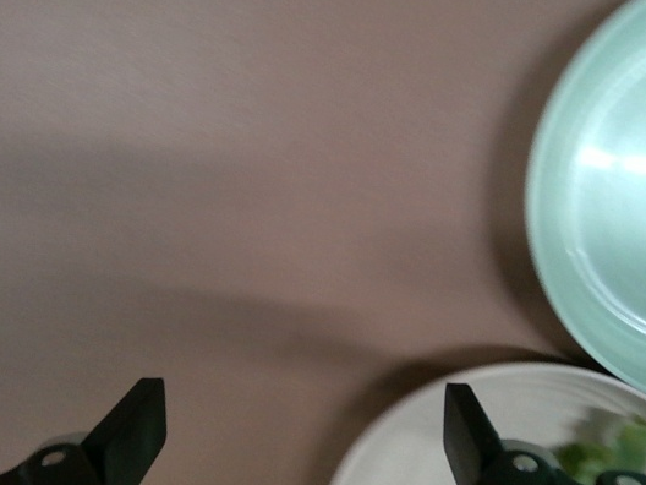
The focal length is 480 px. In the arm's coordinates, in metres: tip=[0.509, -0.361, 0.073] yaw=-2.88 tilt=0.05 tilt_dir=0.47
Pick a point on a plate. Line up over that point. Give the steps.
Plate: pixel (430, 459)
Where the gripper would land: (323, 331)
Error right in the image ≈ 0.053 m
Error up in the image ≈ -0.066 m
Image right, in the arm's axes = (cos(yaw), sin(yaw)) = (cos(-2.88), sin(-2.88)) = (-0.966, -0.259)
Image up, in the arm's axes = (-sin(yaw), cos(yaw)) = (0.259, -0.966)
Move = error right · image right + error up · image up = 0.053 · (-0.966, -0.259) + (-0.066) · (0.259, -0.966) = (-0.068, 0.050) m
Goal = tip + move = (0.509, -0.361) + (-0.068, 0.050) = (0.441, -0.311) m
Distance to move = √((-0.068)² + 0.050²) = 0.084 m
Lined up before the move (within 0.02 m)? 0.084 ≥ 0.02, so no
